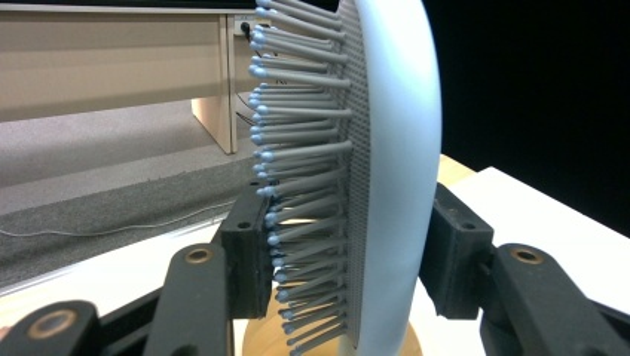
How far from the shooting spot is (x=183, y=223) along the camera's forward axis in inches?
50.28

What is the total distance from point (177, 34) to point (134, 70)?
221 millimetres

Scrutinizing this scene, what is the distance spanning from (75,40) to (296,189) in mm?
1412

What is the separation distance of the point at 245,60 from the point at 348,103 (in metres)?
1.551

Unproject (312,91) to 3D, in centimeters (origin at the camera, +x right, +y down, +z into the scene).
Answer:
(-0.1, -2.3, 8.4)

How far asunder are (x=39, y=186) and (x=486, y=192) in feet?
5.477

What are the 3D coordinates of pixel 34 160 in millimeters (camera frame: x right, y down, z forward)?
(-1304, -82, 1488)

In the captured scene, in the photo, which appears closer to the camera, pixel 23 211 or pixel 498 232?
pixel 498 232

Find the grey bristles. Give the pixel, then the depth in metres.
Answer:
(305, 149), 0.076 metres

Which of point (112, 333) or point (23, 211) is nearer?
point (112, 333)

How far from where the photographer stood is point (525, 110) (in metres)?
0.919

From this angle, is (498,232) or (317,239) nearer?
(317,239)

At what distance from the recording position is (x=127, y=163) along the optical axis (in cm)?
153.9

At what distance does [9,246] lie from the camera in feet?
3.550

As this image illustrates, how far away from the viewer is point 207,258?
0.067 m

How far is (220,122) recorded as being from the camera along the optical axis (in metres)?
1.669

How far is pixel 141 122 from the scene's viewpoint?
1896 mm

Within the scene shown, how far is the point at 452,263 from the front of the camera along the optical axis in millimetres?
77
